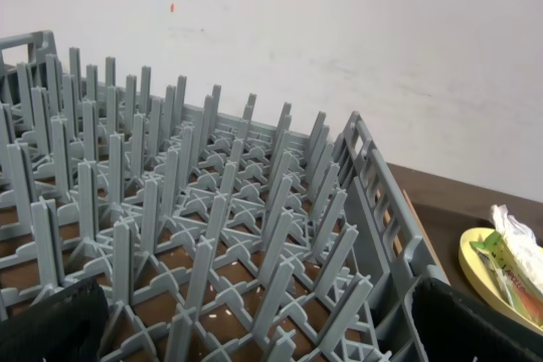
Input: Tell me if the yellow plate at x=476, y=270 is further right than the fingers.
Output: yes
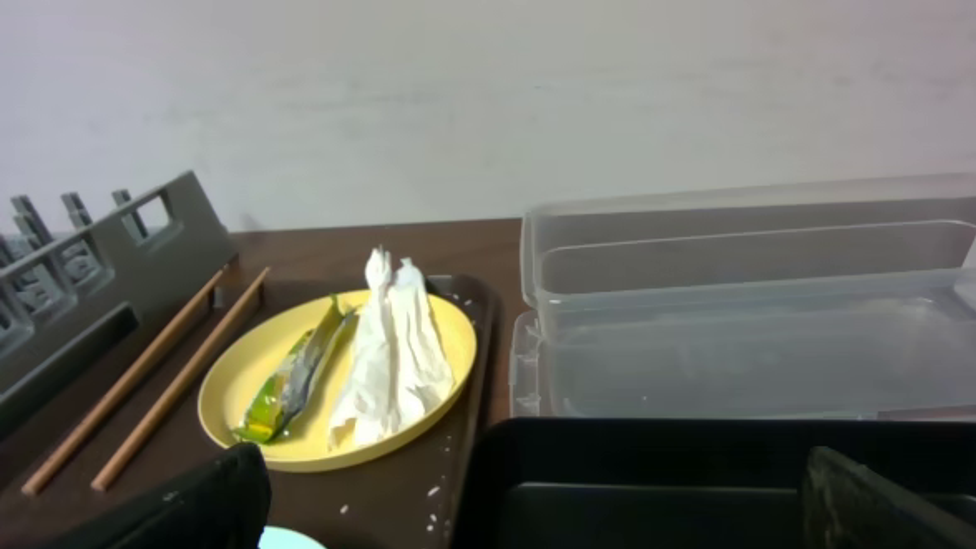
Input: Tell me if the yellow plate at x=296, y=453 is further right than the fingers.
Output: no
